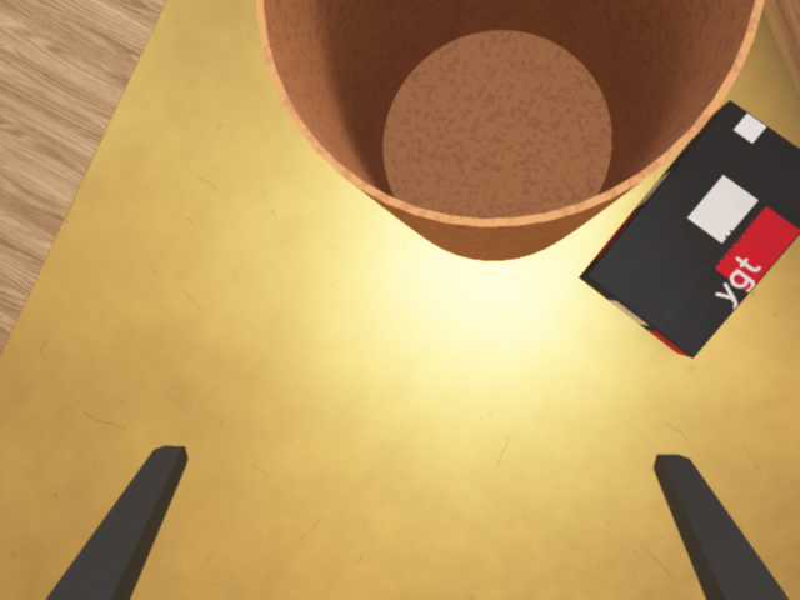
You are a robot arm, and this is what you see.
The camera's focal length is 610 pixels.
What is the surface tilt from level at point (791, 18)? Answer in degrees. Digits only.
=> 90
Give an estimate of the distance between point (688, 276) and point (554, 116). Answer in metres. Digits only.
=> 0.099
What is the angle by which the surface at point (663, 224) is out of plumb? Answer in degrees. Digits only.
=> 90
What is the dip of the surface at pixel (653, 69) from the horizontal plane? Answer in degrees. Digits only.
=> 90
